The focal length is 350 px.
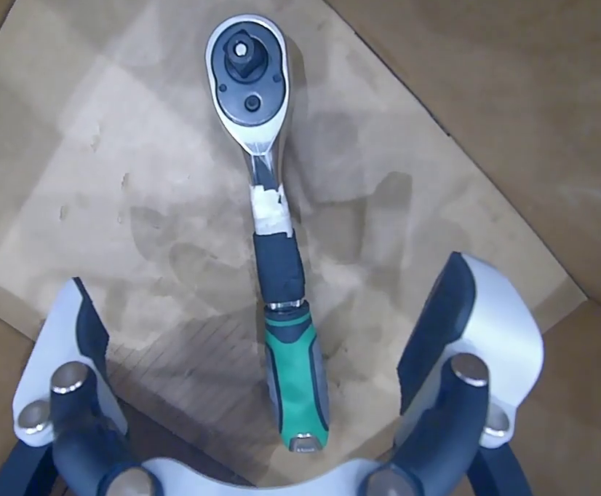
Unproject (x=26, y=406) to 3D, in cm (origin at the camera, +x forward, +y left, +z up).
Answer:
(7.6, 6.4, -3.7)

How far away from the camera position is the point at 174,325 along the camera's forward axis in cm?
18.3

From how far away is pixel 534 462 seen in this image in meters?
0.157

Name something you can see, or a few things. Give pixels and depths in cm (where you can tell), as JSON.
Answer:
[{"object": "box", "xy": [550, 38]}, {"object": "ratchet", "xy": [275, 265], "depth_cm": 15.5}]

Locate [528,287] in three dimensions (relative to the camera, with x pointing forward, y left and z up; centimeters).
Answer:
(18.2, -11.5, -2.1)

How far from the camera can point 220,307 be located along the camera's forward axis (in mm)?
180

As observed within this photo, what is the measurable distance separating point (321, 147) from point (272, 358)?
3.97 inches

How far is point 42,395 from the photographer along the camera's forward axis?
7.8 centimetres

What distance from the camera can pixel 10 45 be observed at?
0.134m

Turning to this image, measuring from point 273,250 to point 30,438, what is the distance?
3.97 inches

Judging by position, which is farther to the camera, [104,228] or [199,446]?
[199,446]

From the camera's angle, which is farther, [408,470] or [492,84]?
[492,84]

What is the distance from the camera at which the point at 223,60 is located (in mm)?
120

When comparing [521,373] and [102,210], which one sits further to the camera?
[102,210]

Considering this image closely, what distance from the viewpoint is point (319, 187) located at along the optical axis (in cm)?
16.1

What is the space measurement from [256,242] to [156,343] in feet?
0.282

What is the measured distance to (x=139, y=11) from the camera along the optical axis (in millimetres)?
132

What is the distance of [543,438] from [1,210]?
10.85 inches
